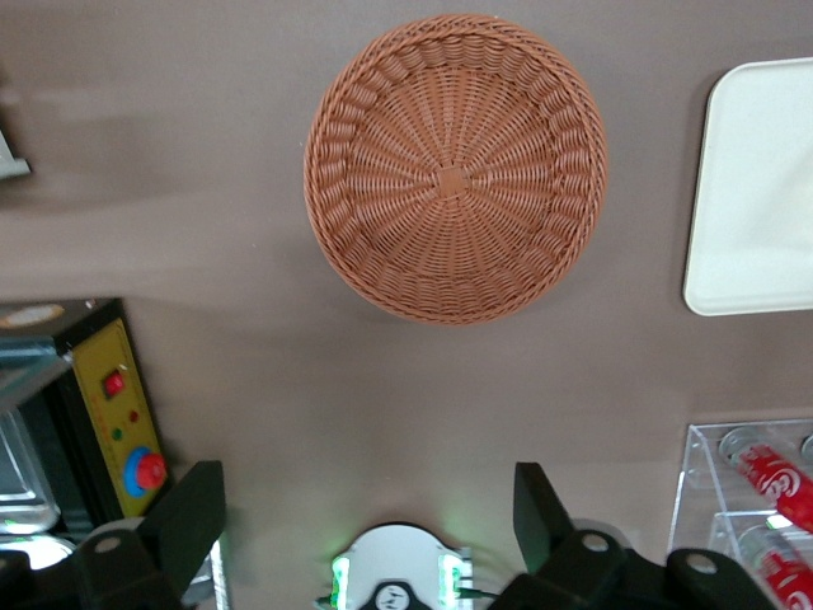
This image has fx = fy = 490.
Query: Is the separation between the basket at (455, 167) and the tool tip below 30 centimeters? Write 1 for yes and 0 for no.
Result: 0
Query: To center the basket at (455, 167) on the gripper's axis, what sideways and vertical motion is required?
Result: right 6.2 centimeters and up 14.2 centimeters
